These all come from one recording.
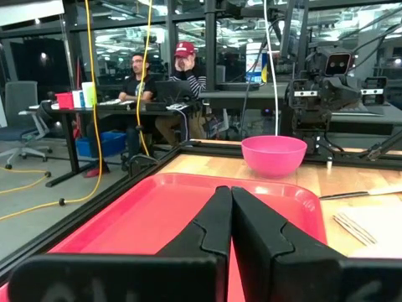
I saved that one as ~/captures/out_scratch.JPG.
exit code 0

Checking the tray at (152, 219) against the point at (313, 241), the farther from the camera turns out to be the tray at (152, 219).
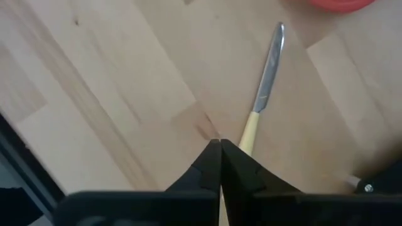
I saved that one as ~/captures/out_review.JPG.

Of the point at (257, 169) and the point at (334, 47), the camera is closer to the point at (257, 169).
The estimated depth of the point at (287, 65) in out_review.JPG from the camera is twenty-four centimetres.
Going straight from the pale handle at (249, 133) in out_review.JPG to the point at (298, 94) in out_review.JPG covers seven centimetres.
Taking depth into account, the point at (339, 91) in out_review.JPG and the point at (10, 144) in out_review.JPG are thirty-eight centimetres apart.
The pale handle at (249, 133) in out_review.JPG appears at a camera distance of twenty-four centimetres.
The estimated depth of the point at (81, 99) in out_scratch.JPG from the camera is two hundred thirty-eight centimetres.
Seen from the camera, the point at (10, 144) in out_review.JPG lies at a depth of twenty-two centimetres.
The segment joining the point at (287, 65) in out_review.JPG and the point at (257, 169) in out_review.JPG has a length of twenty centimetres.
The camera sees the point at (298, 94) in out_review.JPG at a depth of twenty-four centimetres.
